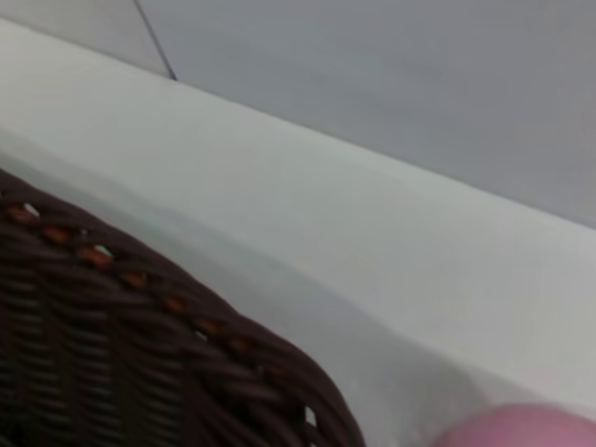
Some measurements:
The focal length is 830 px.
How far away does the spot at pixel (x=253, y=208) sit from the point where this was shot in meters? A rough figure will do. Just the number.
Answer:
0.32
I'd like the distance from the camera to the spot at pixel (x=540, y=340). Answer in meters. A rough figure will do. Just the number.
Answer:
0.28
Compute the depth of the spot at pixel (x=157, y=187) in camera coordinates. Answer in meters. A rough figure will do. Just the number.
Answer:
0.33
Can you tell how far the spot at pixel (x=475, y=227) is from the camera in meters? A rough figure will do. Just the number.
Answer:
0.30
